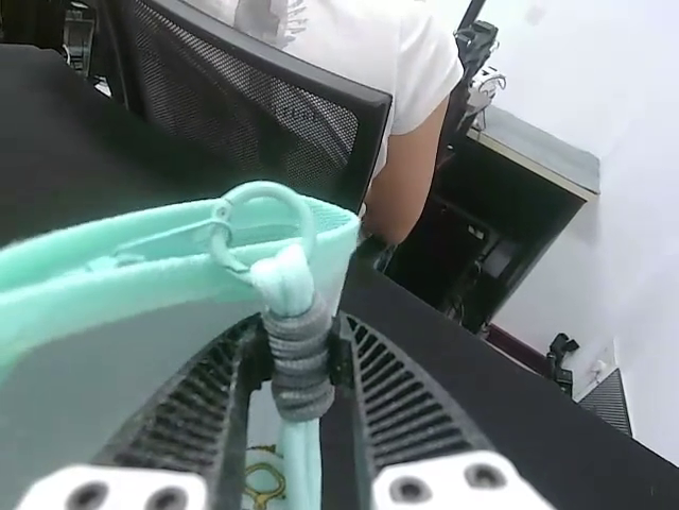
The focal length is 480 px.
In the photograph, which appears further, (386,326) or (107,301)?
(386,326)

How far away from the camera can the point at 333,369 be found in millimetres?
121

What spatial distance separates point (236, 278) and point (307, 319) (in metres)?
0.026

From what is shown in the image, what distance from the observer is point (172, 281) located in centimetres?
12.7

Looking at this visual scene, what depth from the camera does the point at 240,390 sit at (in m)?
0.098

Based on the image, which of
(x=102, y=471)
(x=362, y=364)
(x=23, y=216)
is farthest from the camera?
(x=23, y=216)

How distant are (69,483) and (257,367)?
0.162 feet

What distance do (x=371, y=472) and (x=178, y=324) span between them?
77mm

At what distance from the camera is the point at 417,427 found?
87 mm

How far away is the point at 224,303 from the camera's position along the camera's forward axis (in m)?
0.137

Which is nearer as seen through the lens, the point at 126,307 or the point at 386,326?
the point at 126,307

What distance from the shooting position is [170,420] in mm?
85

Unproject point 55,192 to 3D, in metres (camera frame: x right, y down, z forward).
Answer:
(-0.251, -0.050, 0.439)

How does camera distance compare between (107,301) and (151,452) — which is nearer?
(151,452)

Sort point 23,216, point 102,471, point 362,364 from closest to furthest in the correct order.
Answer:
point 102,471 < point 362,364 < point 23,216

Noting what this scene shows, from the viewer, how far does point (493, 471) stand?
0.249 ft

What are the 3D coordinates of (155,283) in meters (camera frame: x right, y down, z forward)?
(-0.046, 0.009, 0.126)

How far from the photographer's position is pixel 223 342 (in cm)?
11.1

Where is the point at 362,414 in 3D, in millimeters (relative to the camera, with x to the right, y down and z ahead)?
(6, 32, 92)

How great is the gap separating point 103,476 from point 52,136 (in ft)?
1.747

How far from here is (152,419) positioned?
85 millimetres

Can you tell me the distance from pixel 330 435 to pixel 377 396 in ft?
0.888

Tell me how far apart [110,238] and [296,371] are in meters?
0.059
